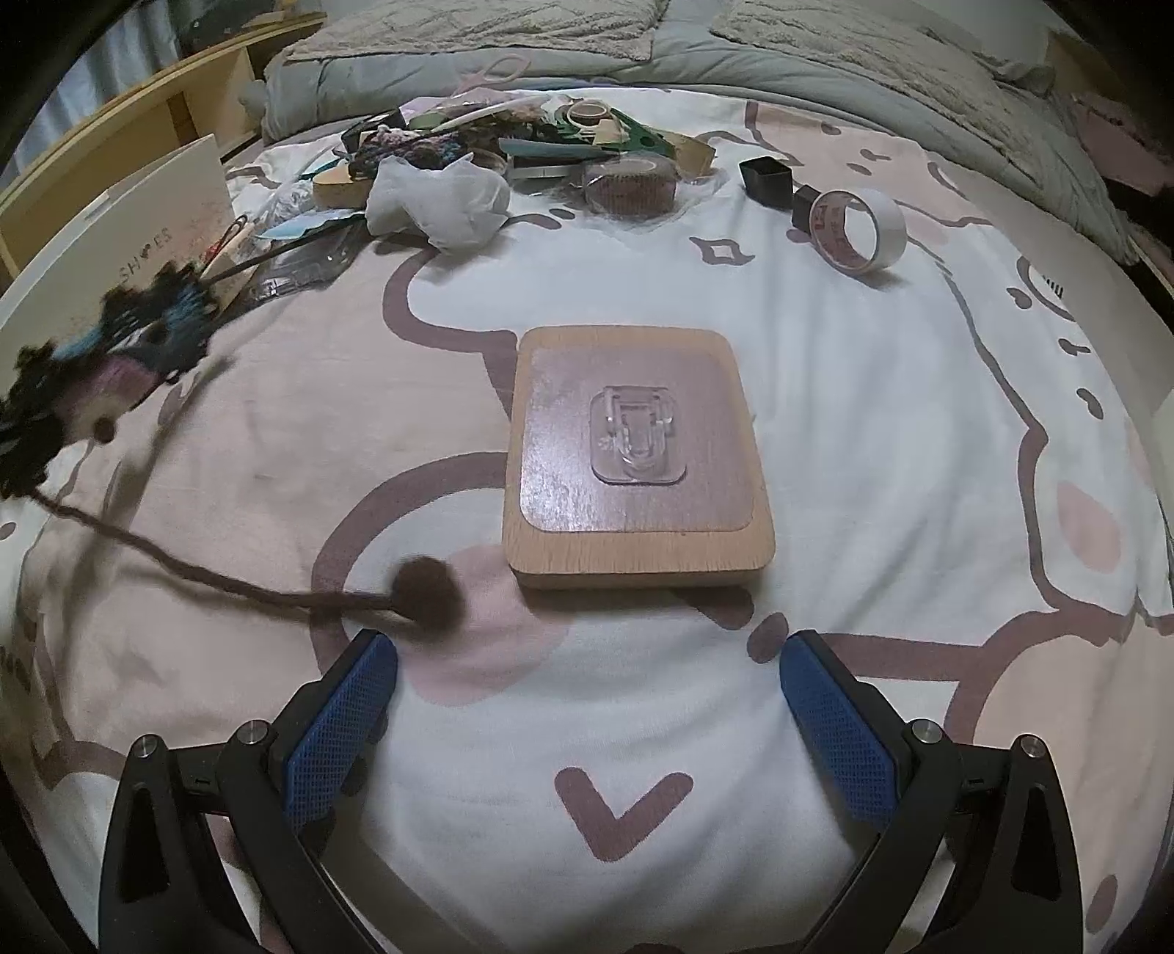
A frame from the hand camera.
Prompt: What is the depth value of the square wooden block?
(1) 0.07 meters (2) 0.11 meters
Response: 2

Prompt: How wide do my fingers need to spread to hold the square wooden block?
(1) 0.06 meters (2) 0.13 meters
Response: 1

